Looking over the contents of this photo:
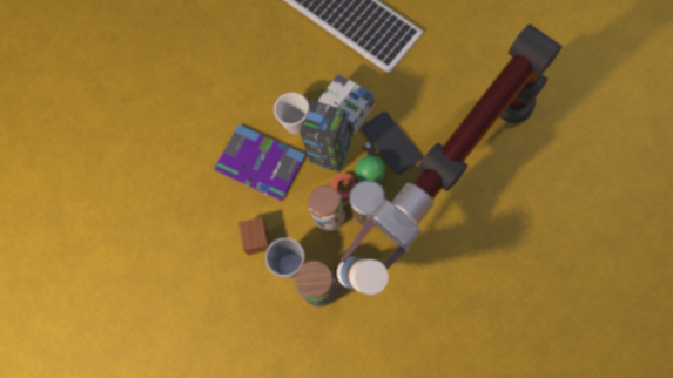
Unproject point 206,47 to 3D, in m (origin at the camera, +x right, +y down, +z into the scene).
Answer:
(-0.310, -0.337, 1.684)

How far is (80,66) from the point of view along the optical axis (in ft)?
5.56

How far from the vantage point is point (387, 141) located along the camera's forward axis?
5.154ft

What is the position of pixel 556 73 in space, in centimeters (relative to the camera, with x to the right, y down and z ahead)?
(50.3, -26.5, 159.6)

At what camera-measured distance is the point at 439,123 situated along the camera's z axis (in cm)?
158.2

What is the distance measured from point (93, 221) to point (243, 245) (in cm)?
36.6

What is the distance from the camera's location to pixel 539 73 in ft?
4.24

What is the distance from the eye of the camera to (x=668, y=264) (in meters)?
1.45

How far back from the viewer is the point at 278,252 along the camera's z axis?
4.861 ft

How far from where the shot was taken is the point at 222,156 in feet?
5.20

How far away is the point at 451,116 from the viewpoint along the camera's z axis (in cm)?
158.5

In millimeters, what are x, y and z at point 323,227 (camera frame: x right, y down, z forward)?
(-27, 82, 1498)

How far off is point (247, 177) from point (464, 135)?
509 mm

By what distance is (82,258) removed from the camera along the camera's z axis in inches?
61.23

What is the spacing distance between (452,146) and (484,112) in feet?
0.29
